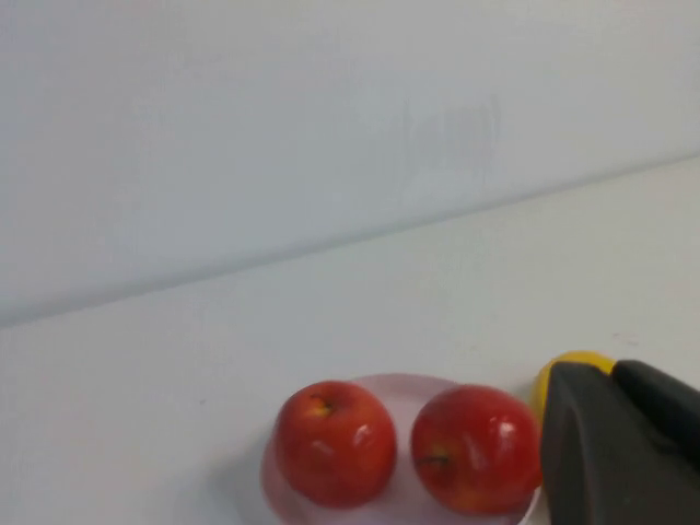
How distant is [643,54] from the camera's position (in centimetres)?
82.7

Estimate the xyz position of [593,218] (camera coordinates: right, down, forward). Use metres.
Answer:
(0.285, -0.061, 0.766)

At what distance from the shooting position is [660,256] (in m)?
0.67

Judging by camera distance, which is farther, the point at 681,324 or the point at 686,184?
the point at 686,184

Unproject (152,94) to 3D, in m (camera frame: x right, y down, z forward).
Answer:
(-0.186, -0.171, 0.642)

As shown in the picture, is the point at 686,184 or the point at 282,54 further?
the point at 686,184

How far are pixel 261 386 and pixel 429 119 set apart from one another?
37.8 cm

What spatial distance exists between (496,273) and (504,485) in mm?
334

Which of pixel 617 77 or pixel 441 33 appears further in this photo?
pixel 617 77

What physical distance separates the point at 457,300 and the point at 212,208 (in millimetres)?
284

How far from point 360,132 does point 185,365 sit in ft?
1.05

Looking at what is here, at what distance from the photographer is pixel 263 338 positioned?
631 millimetres

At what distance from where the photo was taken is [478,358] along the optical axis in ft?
1.84

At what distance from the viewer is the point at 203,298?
2.348ft

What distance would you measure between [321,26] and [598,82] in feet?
1.22

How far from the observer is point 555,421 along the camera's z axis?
0.330 feet

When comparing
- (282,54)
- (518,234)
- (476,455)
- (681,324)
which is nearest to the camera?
(476,455)

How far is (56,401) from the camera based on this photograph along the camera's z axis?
583mm

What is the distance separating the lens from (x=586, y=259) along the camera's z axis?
68.3 cm

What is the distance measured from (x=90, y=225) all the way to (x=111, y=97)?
0.14m

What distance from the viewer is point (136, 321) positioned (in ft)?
2.27

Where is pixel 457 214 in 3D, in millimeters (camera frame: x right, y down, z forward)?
(143, -72, 842)

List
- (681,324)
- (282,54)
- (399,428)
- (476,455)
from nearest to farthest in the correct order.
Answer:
(476,455) < (399,428) < (681,324) < (282,54)
